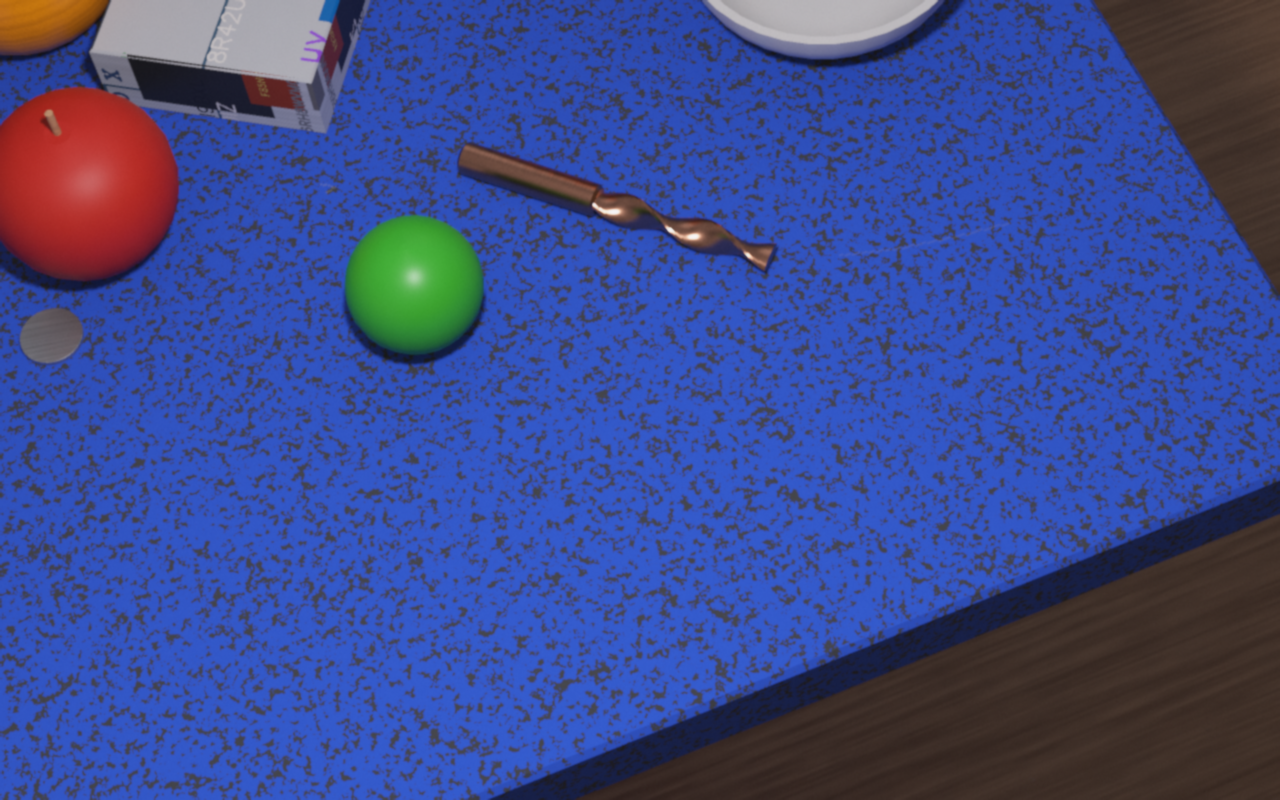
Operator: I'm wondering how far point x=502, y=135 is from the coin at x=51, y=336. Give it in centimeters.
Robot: 15.9 cm
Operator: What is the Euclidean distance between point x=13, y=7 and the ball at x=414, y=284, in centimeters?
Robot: 17.2 cm
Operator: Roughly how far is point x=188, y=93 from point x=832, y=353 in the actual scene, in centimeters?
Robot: 23.0 cm
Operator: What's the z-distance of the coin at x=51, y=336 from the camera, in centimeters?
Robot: 80.7 cm
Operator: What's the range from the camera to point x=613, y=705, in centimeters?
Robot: 73.5 cm
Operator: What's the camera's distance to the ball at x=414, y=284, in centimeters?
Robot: 76.3 cm
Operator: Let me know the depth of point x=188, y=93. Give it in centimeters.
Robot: 83.7 cm
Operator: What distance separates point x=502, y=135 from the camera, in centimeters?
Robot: 83.6 cm
